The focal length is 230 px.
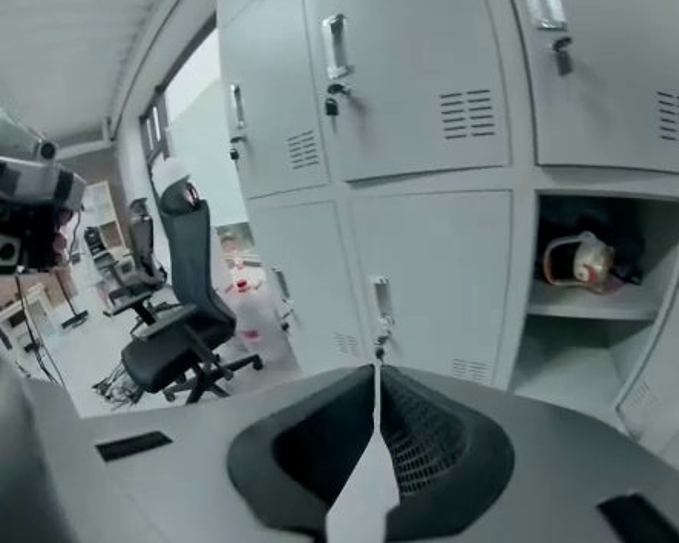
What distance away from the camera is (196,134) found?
76.36 inches

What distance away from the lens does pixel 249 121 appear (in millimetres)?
455

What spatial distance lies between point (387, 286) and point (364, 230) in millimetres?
113

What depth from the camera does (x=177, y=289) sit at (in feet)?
3.988

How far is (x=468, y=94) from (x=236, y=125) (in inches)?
19.58

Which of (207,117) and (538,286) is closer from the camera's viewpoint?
(538,286)

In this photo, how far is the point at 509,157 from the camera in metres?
0.222

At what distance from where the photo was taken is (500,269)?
0.293m

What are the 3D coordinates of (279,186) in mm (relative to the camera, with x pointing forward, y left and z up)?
(478, 131, 180)

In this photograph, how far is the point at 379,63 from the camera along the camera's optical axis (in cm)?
25.4

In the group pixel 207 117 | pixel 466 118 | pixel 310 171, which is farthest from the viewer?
pixel 207 117

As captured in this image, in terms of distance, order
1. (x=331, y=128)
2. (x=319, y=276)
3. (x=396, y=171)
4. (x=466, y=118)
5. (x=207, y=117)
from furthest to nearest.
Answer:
(x=207, y=117), (x=319, y=276), (x=331, y=128), (x=396, y=171), (x=466, y=118)

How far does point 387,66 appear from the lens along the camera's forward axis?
251mm

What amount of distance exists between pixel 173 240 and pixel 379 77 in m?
1.365

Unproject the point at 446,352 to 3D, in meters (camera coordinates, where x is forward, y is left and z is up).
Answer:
(0.415, -0.207, -0.163)

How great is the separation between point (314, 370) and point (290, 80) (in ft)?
2.538

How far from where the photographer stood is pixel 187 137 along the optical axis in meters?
2.066

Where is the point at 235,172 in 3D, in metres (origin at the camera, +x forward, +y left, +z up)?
(1.783, 0.881, 0.797)

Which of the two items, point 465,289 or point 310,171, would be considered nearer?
point 465,289

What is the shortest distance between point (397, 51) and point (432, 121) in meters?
0.117

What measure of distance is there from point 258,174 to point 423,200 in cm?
38.1

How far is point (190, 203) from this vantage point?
1.003m
